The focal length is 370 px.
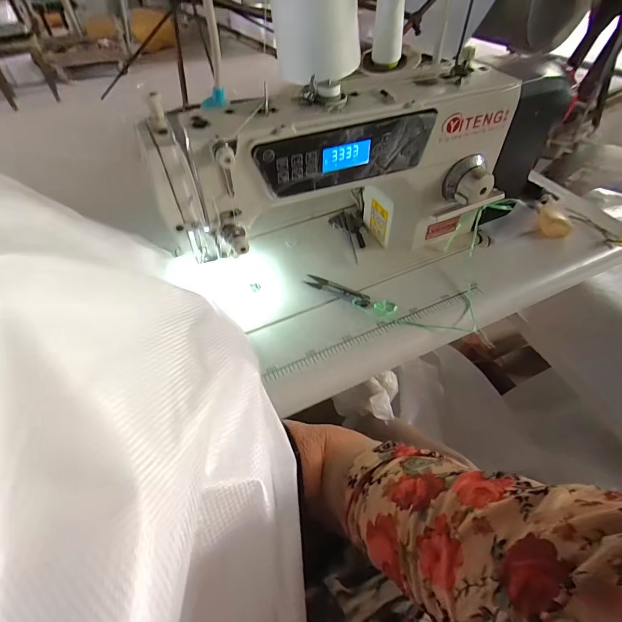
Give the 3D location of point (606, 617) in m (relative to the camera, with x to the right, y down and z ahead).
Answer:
(0.103, 0.106, 0.129)

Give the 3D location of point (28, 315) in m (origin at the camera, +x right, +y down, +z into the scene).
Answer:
(-0.116, 0.002, 0.153)

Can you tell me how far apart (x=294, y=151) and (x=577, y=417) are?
24.47 inches

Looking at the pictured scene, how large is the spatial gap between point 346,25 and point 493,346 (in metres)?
0.826

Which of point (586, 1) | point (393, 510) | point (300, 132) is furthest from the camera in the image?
point (586, 1)

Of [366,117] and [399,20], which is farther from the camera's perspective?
[399,20]

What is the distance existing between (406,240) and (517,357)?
0.632 meters

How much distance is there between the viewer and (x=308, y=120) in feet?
1.185

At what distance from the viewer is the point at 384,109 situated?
0.376 m

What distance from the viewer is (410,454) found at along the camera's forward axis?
244 millimetres

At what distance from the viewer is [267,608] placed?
0.202 m

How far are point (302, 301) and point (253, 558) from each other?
1.060 ft

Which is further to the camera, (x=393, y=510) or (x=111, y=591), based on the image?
(x=393, y=510)

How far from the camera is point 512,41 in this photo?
4.509ft

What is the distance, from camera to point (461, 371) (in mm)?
799

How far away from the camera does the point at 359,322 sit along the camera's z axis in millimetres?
458

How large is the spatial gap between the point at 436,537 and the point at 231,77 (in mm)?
1752

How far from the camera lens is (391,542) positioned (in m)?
0.200

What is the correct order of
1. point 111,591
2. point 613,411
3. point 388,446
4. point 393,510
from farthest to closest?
point 613,411, point 388,446, point 393,510, point 111,591

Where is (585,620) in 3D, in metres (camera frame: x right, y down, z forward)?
(0.098, 0.111, 0.133)

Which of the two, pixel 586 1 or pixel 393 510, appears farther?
pixel 586 1

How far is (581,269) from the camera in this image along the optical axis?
1.595 ft

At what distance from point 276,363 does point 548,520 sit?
0.304 m
